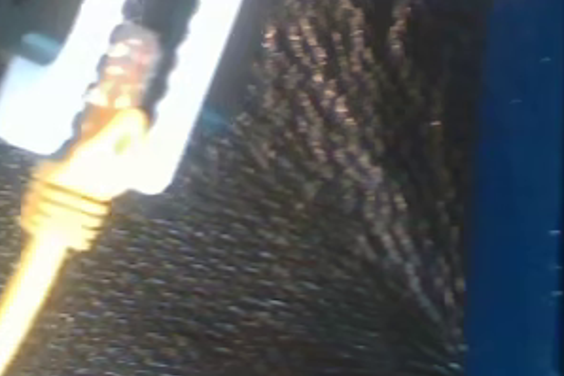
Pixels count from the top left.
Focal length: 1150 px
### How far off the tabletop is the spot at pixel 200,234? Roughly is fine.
approx. 0.00 metres

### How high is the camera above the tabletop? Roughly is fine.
approx. 0.48 metres

